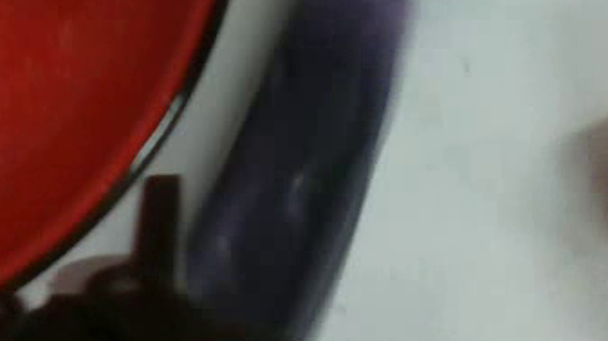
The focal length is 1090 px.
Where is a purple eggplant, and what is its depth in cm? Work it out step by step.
Location: (271, 237)
Edge pixels: (279, 40), (394, 83)
Size in pixels = sqrt((394 - 279)^2 + (83 - 40)^2) = 123 px
Physical size ≈ 3.2 cm
Depth = focal length * physical size / size in pixels = 1090 * 3.2 / 123 = 28.4 cm
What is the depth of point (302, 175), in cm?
28.4
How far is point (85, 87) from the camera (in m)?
0.287
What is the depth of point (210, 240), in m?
0.287
